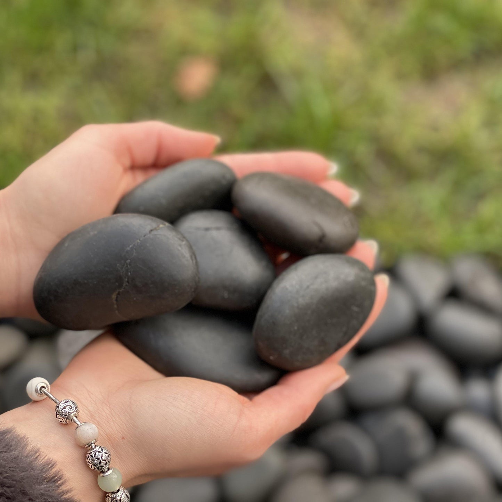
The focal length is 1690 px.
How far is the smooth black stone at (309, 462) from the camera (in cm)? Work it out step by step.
Edge pixels: (286, 463), (327, 463)
Actual size ~ 2.2 cm
Size in the image = 327 - 286 = 41 px
Distance = focal length * actual size / size in the image = 1690 * 2.2 / 41 = 90.7 cm
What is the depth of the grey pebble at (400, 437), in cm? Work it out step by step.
Edge pixels: (374, 411), (400, 476)
Actual size ~ 3.7 cm
Size in the image = sqrt((400 - 374)**2 + (476 - 411)**2) = 70 px
Distance = focal length * actual size / size in the image = 1690 * 3.7 / 70 = 89.3 cm
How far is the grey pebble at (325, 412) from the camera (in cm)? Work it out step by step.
Edge pixels: (299, 428), (346, 410)
Actual size ~ 2.7 cm
Size in the image = sqrt((346 - 299)**2 + (428 - 410)**2) = 50 px
Distance = focal length * actual size / size in the image = 1690 * 2.7 / 50 = 91.3 cm
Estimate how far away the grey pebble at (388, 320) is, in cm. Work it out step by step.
Edge pixels: (399, 283), (363, 351)
Actual size ~ 4.4 cm
Size in the image = sqrt((399 - 363)**2 + (351 - 283)**2) = 77 px
Distance = focal length * actual size / size in the image = 1690 * 4.4 / 77 = 96.6 cm
